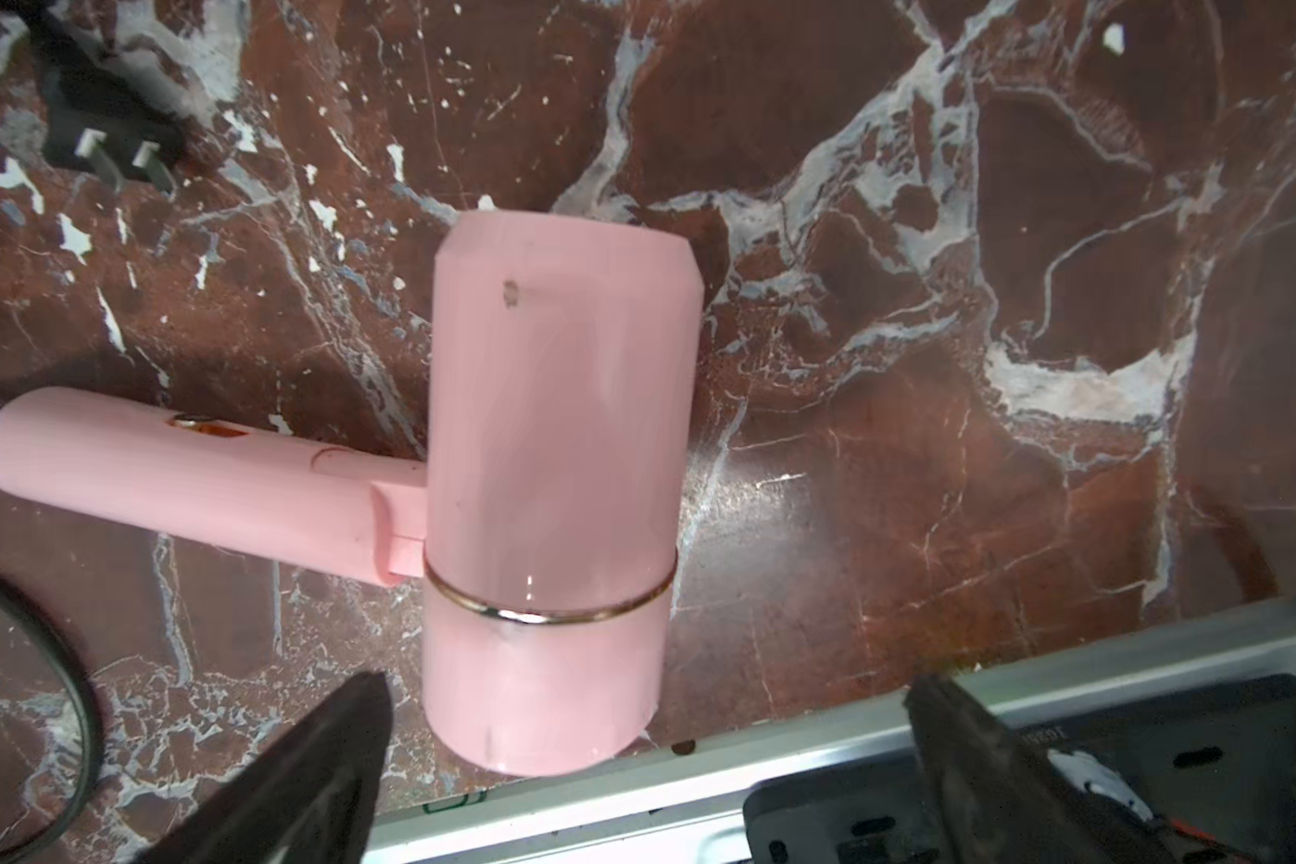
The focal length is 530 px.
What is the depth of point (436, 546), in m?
0.125
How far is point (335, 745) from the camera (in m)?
0.080
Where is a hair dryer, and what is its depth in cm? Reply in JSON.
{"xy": [532, 524], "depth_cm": 11.6}
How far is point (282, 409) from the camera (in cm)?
17.9
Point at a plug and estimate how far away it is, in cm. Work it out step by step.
Location: (112, 137)
Opposite edges: (51, 165), (123, 81)
Size in the image = sqrt((123 - 51)^2 + (165 - 81)^2) = 111 px
Real size ≈ 3.0 cm
Distance = focal length * real size / size in the image = 530 * 3.0 / 111 = 14.3 cm
